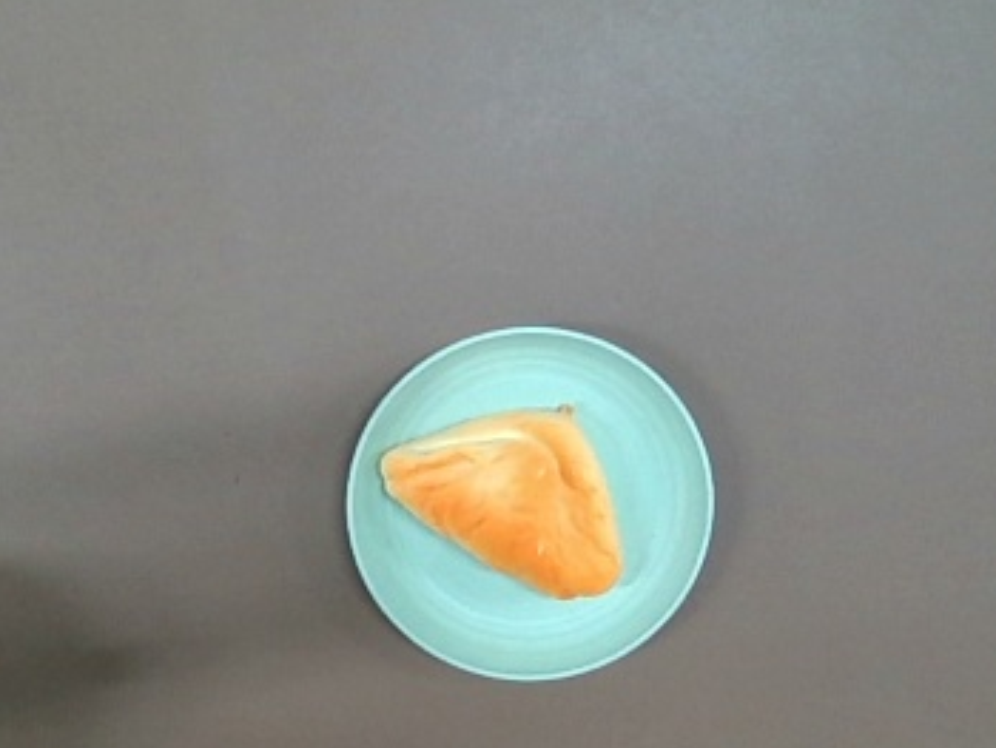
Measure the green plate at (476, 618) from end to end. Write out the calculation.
True size ~ 20.0 cm
Opposite edges: (348, 503), (712, 503)
Size in the image = 712 - 348 = 364 px
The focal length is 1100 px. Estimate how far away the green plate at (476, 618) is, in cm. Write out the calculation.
Depth = focal length * true size / size in the image = 1100 * 20.0 / 364 = 60.4 cm
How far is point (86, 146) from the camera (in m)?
0.575
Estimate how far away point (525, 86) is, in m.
0.562
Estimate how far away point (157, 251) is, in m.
0.589
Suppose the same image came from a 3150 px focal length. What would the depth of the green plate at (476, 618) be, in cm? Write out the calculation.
Depth = focal length * true size / size in the image = 3150 * 20.0 / 364 = 173.1 cm
